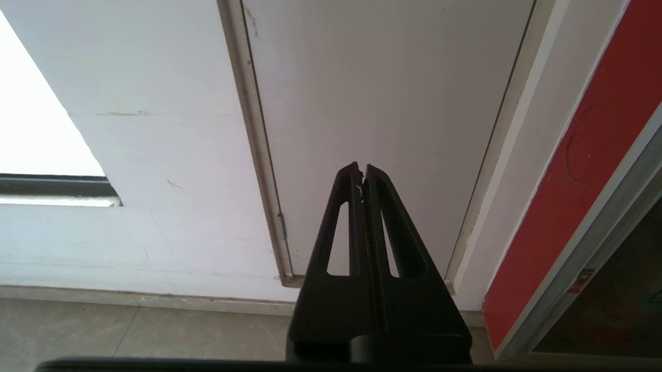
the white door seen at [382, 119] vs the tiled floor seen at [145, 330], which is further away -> tiled floor
